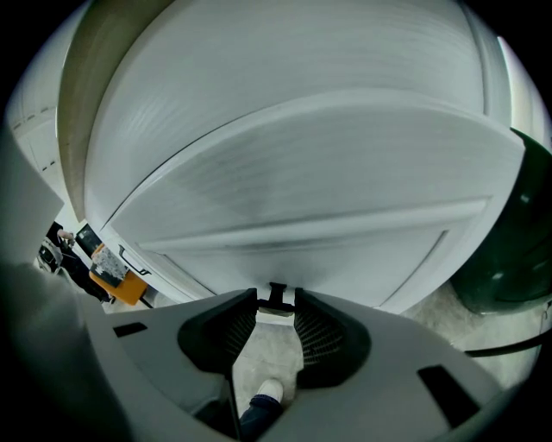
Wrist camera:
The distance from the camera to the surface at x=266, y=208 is 69 mm.
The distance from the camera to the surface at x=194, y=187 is 67 mm.
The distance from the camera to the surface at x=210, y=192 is 68 mm.
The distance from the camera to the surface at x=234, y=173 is 58 mm.
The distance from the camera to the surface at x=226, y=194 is 67 mm.
